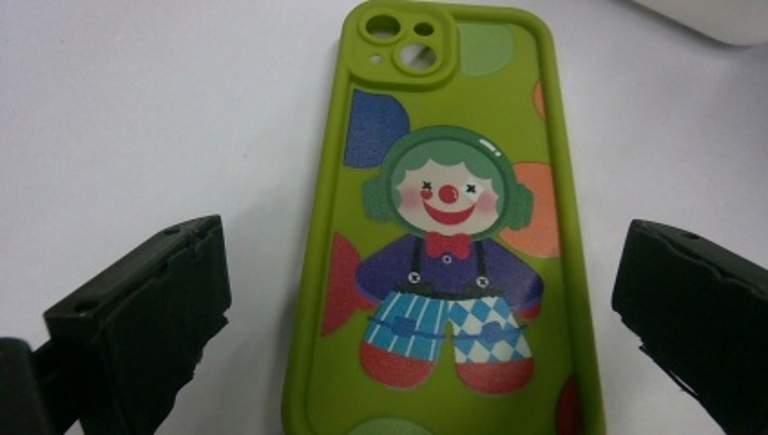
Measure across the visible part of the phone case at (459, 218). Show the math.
Physical size ≈ 7.5 cm
Edges: (312, 218), (576, 218)
Size in pixels = 576 - 312 = 264 px
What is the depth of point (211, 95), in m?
0.14
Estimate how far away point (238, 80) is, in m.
0.14
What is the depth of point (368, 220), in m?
0.11
